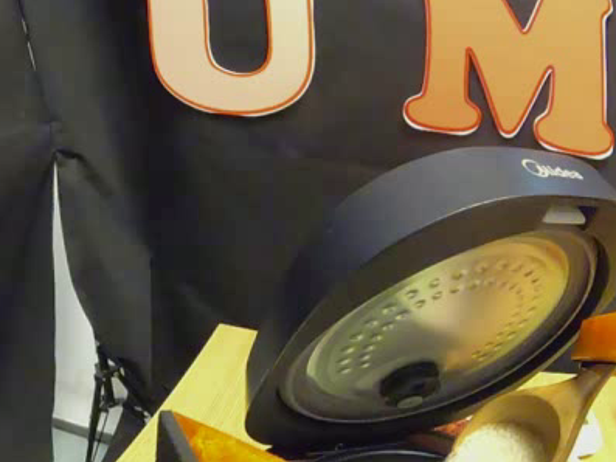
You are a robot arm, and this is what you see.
Of the raised lid located at column 446, row 292 and the surface at column 207, row 219, nearest the camera position is the raised lid located at column 446, row 292.
As the crow flies, the raised lid located at column 446, row 292 to the surface at column 284, row 89 is 57.6 cm.
Seen from the camera, the surface at column 143, row 200 lies at a depth of 94.0 cm.
